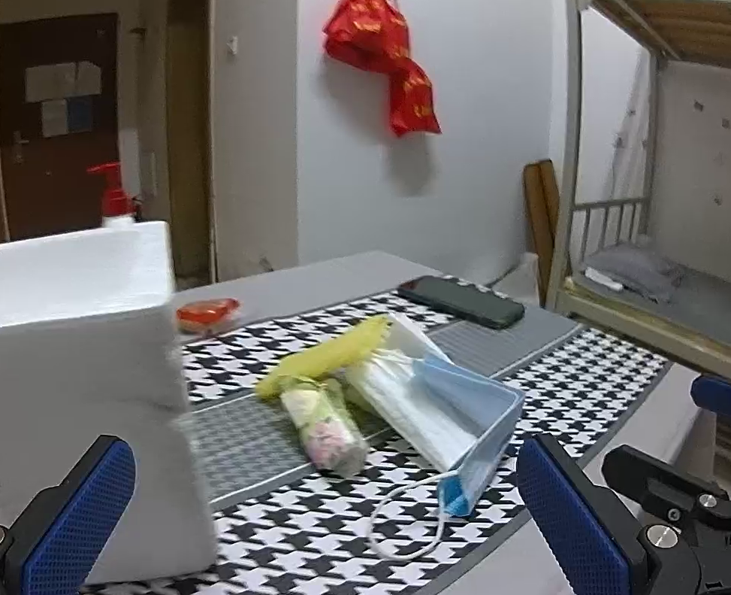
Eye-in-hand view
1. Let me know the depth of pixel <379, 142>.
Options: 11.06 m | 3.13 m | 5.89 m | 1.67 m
1.67 m
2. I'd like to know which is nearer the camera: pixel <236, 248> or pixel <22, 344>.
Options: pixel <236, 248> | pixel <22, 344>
pixel <22, 344>
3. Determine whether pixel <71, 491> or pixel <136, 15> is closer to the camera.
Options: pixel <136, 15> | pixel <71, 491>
pixel <71, 491>
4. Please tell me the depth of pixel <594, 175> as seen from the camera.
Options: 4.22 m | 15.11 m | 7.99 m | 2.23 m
2.23 m
